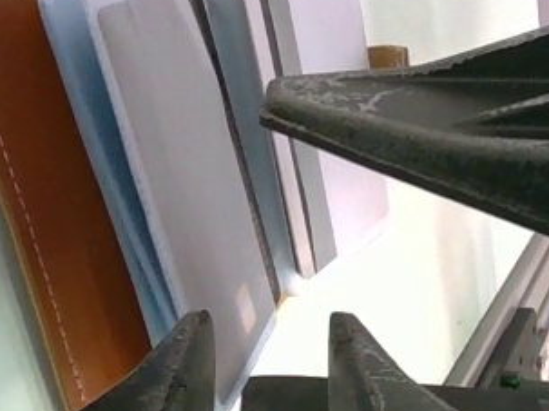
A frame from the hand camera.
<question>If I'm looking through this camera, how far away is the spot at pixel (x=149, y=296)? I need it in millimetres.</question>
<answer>~170 mm</answer>
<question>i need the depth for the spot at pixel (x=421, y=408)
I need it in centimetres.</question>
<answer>~9.5 cm</answer>
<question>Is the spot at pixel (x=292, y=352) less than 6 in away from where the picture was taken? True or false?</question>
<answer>False</answer>
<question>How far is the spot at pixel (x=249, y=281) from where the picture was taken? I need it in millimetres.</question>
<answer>~199 mm</answer>
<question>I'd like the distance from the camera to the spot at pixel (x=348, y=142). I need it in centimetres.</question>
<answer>~12.8 cm</answer>
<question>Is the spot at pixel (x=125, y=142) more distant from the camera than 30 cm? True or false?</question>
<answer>False</answer>
